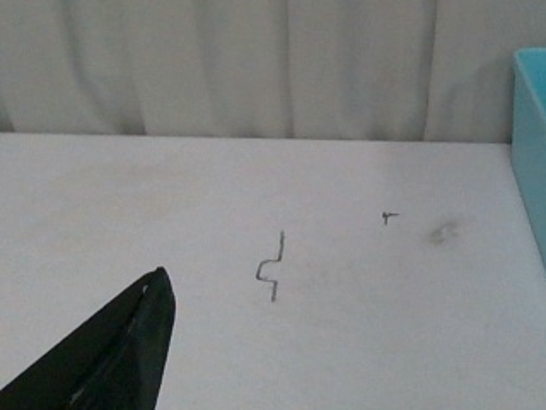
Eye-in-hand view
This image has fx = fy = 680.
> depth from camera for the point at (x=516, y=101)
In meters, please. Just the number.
0.519
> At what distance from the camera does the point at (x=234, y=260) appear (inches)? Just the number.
20.0
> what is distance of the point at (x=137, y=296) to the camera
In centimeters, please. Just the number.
9.6
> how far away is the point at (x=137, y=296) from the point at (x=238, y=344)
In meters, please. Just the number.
0.356
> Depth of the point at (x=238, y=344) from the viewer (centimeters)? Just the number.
44.4
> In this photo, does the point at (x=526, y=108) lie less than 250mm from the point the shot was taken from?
No
